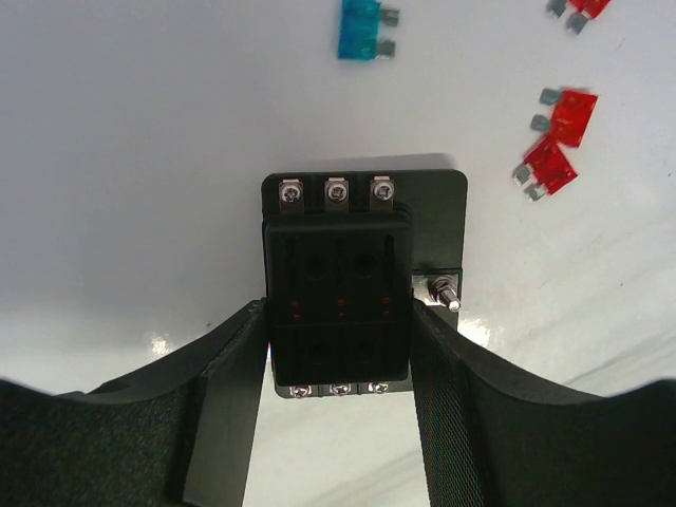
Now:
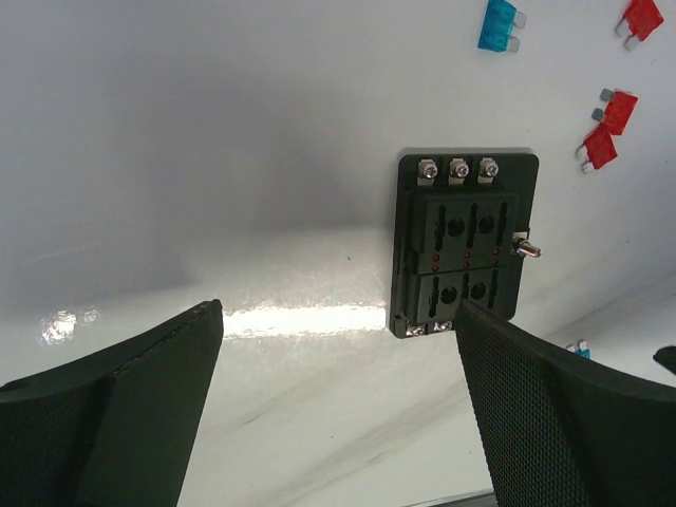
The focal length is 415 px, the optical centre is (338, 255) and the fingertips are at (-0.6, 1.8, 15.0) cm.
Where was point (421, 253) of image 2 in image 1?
[272, 299]
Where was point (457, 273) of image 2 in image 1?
[329, 325]
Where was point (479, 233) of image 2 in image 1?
[354, 276]
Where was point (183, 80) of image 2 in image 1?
out of view
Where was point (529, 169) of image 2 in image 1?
[453, 190]
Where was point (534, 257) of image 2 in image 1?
[448, 307]
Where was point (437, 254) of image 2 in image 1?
[296, 300]
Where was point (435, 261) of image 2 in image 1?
[294, 310]
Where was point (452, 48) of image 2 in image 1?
[302, 63]
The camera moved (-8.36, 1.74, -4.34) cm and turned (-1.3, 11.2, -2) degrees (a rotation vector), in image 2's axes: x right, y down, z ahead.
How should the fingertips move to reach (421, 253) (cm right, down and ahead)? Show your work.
Same point in image 1: (272, 299)
Lens distortion: small
With the camera's turn undone = (272, 299) rotated by (1.3, -11.2, 2) degrees = (184, 288)
Parallax in x = 184 - 421 = -237 px
Pixels from centre = 184 - 338 = -154 px
Depth = (focal length * move right - pixels from centre * move ahead) / parallax = (415 * (-8.36) - (-154) * (-4.34)) / (-237) = (-3469.4 - 668.36) / (-237) = -4137.76 / (-237) = 17.5 cm
Right of the camera = (x - centre x) * depth / focal length = (421 - 338) * 17.5 / 415 = 3.5 cm
Down from the camera = (y - centre y) * depth / focal length = (253 - 255) * 17.5 / 415 = -0.1 cm
Offset = (right, down, depth) - fingertips = (3.5, -0.1, 17.5) - (-0.6, 1.8, 15.0) = (4.1, -1.9, 2.5) cm
Is that point where the fingertips would close? no
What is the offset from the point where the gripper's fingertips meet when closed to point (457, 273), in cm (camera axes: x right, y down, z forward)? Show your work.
Same point in image 1: (329, 325)
Lens distortion: small
With the camera's turn undone = (329, 325) rotated by (1.3, -11.2, 2) degrees = (244, 315)
Parallax in x = 244 - 457 = -213 px
Pixels from centre = 244 - 338 = -94 px
Depth = (focal length * move right - pixels from centre * move ahead) / parallax = (415 * (-8.36) - (-94) * (-4.34)) / (-213) = (-3469.4 - 407.96) / (-213) = -3877.36 / (-213) = 18.2 cm
Right of the camera = (x - centre x) * depth / focal length = (457 - 338) * 18.2 / 415 = 5.2 cm
Down from the camera = (y - centre y) * depth / focal length = (273 - 255) * 18.2 / 415 = 0.8 cm
Offset = (right, down, depth) - fingertips = (5.2, 0.8, 18.2) - (-0.6, 1.8, 15.0) = (5.8, -1.0, 3.2) cm
Is that point where the fingertips would close? no
